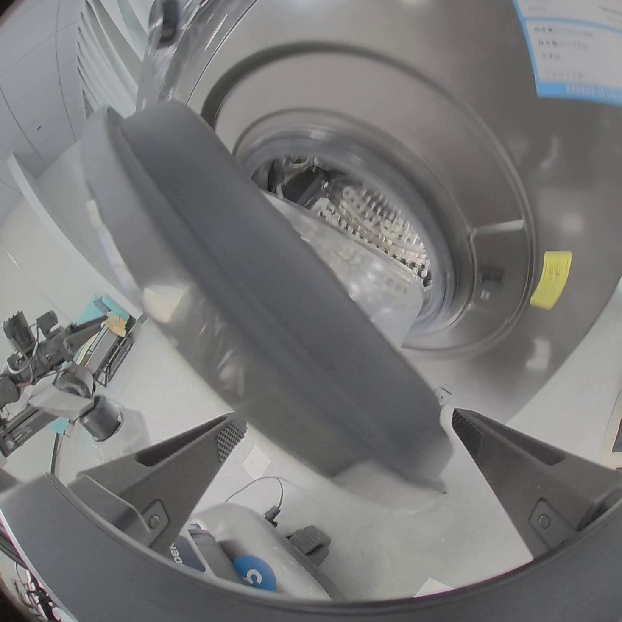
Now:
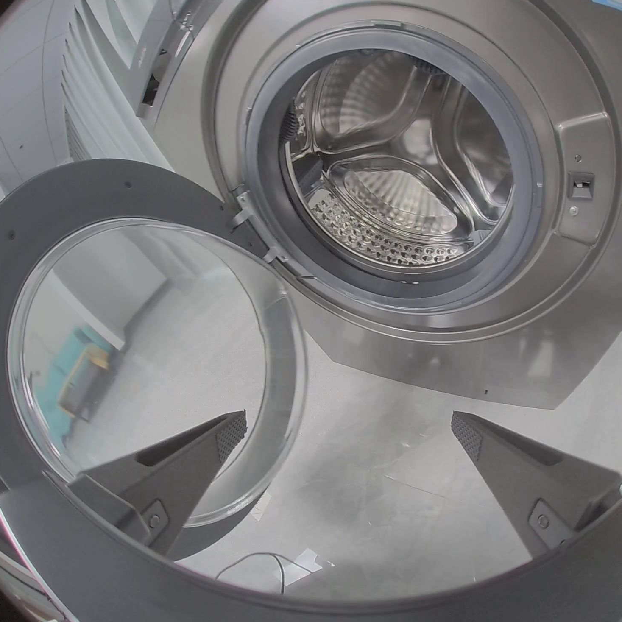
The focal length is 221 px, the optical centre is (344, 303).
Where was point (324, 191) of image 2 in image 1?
[326, 199]
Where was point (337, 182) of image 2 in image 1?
[336, 195]
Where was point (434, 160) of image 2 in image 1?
hidden
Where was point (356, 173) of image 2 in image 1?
[354, 188]
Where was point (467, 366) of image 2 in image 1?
[424, 375]
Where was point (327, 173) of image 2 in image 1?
[328, 185]
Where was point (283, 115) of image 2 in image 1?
[269, 171]
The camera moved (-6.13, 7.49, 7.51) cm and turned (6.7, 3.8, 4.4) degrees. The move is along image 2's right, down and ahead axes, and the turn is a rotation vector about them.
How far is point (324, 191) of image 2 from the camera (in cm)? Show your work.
Match in image 1: (326, 199)
Lens distortion: too large to triangulate
Depth by eye ≈ 53.2 cm
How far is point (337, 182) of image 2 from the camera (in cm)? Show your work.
Match in image 1: (336, 195)
Lens distortion: too large to triangulate
Depth by eye ≈ 52.5 cm
